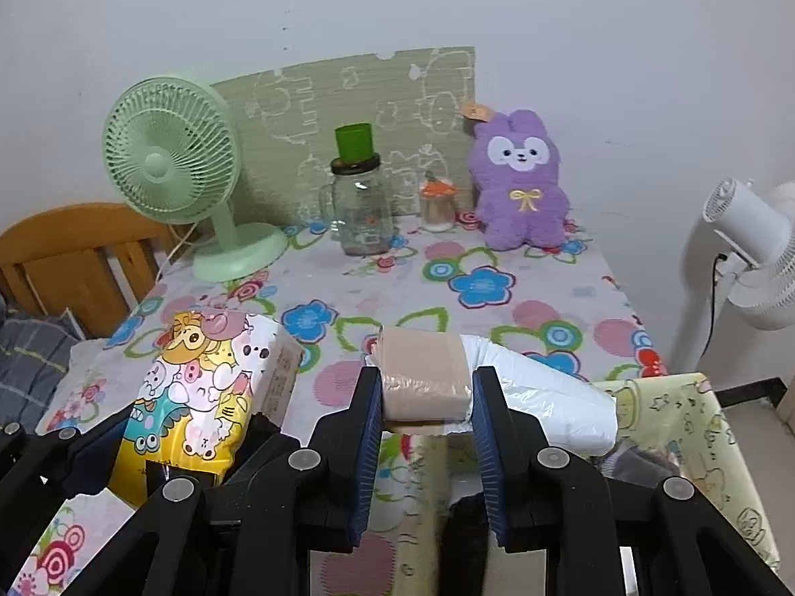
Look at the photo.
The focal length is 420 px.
Q: From the camera's angle, does the white floor fan head right if it's pushed at the purple plush rabbit?
A: No
Q: Which direction would be a mistaken instruction for sliding from the purple plush rabbit over to the white floor fan in this image, left or right?
A: Left
